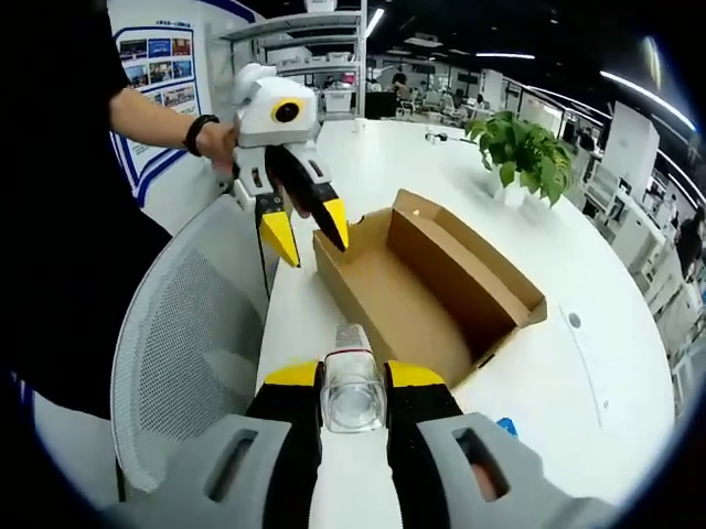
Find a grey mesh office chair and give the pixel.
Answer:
(182, 364)

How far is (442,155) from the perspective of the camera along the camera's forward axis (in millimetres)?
930

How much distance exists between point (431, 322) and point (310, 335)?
7.33 inches

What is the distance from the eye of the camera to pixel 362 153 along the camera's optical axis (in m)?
0.88

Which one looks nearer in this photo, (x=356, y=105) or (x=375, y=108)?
(x=356, y=105)

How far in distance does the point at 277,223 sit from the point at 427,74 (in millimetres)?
6357

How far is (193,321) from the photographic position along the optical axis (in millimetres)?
255

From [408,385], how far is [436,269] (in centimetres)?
29.5

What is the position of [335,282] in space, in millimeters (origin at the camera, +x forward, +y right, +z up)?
(329, -26, -31)

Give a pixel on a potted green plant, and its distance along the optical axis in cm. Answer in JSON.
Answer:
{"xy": [519, 153], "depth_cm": 46.3}

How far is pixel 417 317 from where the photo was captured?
13.62 inches

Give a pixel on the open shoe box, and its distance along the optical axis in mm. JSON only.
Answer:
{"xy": [425, 287], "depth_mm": 390}

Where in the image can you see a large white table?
[618, 364]

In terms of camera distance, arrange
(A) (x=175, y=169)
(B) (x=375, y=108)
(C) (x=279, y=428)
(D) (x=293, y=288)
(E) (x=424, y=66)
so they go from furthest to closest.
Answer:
(E) (x=424, y=66)
(B) (x=375, y=108)
(A) (x=175, y=169)
(D) (x=293, y=288)
(C) (x=279, y=428)

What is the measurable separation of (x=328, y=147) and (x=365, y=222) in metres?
0.73

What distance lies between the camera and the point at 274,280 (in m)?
0.41

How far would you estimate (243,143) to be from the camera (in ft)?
0.59

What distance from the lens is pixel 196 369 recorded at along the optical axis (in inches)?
8.99

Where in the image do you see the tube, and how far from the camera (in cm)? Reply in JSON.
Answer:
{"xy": [353, 388], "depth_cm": 8.3}

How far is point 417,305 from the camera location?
36.2cm

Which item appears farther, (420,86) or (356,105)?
(420,86)

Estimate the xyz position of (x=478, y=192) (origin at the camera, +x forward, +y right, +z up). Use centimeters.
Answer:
(67.8, 41.6, 23.0)
